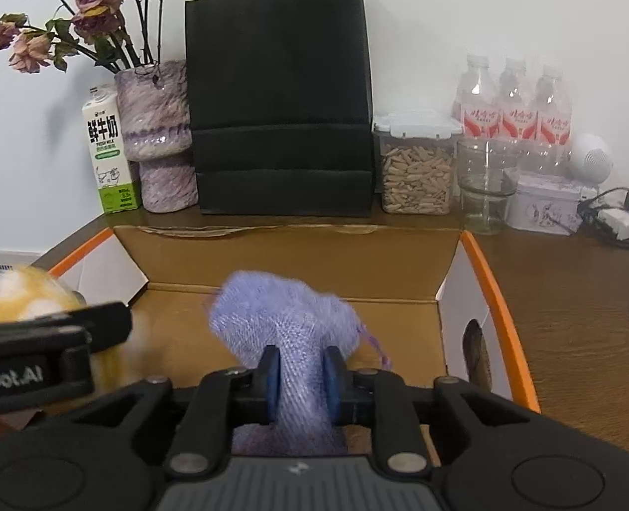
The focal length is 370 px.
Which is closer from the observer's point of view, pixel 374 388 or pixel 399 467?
pixel 399 467

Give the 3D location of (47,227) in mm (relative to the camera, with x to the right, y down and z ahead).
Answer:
(-718, -81, 810)

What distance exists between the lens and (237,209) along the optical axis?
53.8cm

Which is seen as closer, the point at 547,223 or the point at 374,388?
the point at 374,388

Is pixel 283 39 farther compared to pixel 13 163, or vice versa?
pixel 13 163

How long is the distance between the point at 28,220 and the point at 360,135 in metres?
0.940

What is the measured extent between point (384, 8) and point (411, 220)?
32.9 cm

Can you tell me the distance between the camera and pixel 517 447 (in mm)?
55

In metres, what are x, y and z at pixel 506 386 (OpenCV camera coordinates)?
(0.093, 0.062, 0.154)

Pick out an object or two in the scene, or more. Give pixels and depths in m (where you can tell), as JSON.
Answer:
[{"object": "tabletop", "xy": [588, 355], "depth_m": 0.235}, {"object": "lilac mesh pouch", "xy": [285, 320]}]

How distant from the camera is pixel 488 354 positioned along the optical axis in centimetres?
18.7

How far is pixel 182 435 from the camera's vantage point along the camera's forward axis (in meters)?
0.063

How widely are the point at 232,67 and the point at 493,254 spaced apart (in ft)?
1.346

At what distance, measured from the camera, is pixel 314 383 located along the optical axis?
12.1 cm

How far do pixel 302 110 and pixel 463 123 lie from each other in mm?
227

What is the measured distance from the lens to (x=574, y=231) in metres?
0.424

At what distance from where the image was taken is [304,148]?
48.1 cm

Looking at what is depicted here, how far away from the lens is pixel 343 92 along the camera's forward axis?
17.15 inches
